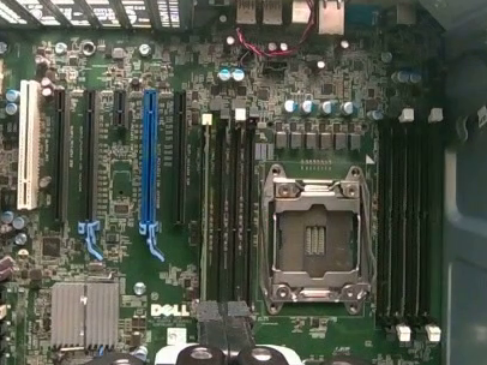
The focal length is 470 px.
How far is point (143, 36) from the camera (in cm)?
33.2
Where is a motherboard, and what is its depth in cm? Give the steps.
Location: (176, 173)
Edges: (1, 199), (440, 195)
Apparent size = sqrt((440 - 1)^2 + (199 - 195)^2) = 439 px
True size ≈ 30.7 cm
Distance = focal length * true size / apparent size = 470 * 30.7 / 439 = 32.9 cm
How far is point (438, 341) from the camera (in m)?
0.330
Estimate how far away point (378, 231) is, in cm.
33.0
